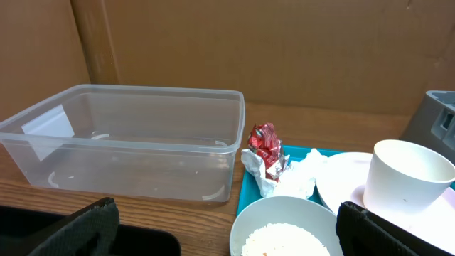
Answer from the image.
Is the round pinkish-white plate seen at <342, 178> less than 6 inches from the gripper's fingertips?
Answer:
Nope
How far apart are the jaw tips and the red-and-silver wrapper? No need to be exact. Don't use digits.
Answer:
Eleven inches
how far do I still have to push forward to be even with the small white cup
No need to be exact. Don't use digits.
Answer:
Five inches
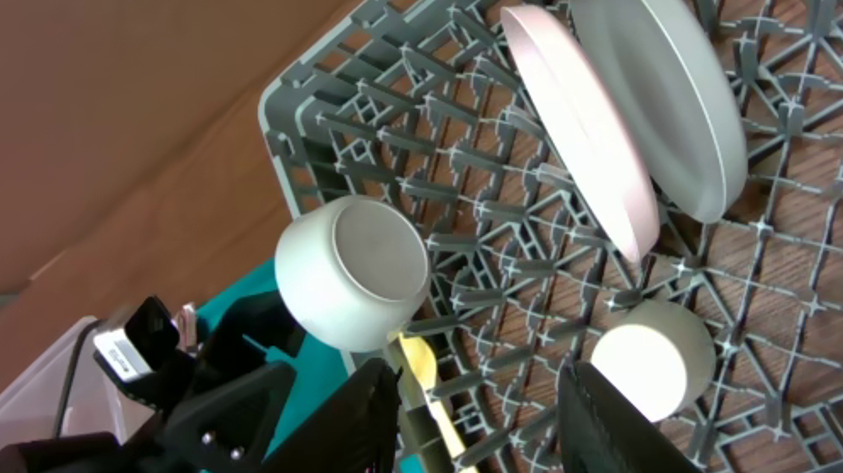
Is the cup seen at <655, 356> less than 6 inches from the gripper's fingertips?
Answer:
Nope
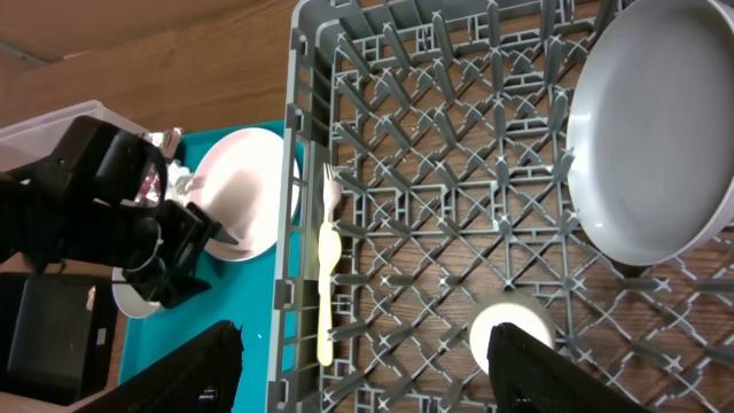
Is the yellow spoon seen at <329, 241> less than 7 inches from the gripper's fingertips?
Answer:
Nope
